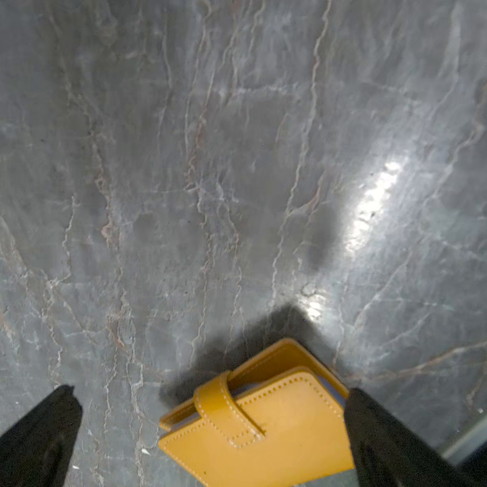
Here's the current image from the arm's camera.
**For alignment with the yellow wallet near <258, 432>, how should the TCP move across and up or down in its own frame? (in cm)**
2.5 cm right, 5.4 cm down

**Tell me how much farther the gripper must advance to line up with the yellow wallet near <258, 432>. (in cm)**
2.1 cm

